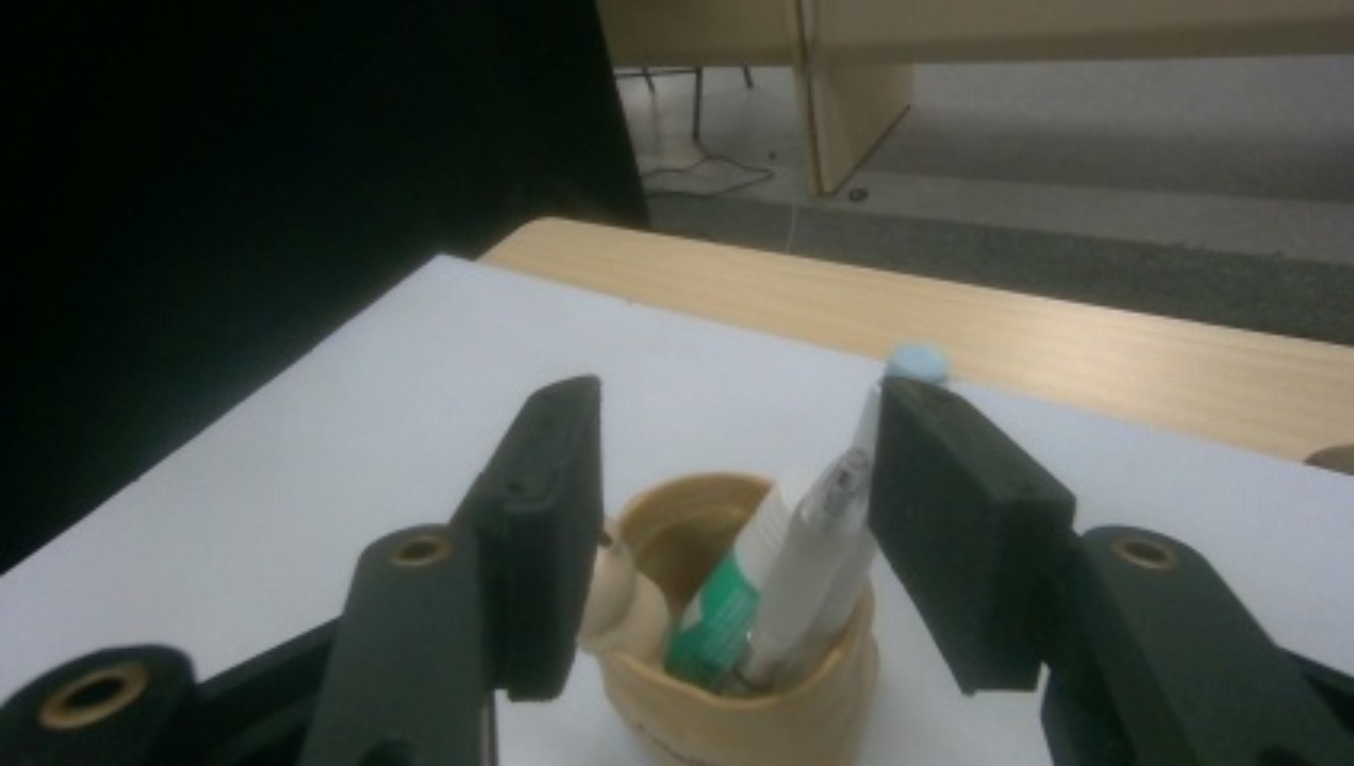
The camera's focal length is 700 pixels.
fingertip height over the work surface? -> Roughly 15.8 centimetres
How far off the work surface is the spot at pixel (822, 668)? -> Roughly 7.5 centimetres
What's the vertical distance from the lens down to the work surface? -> Roughly 23.8 centimetres
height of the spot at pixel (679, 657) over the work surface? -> Roughly 7.1 centimetres
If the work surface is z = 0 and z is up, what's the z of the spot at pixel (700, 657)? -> Roughly 7.2 centimetres
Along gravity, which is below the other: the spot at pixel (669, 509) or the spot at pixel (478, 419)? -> The spot at pixel (478, 419)
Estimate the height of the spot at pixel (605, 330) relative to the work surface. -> Roughly 0.0 centimetres
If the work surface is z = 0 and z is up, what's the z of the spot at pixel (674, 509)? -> Roughly 7.1 centimetres
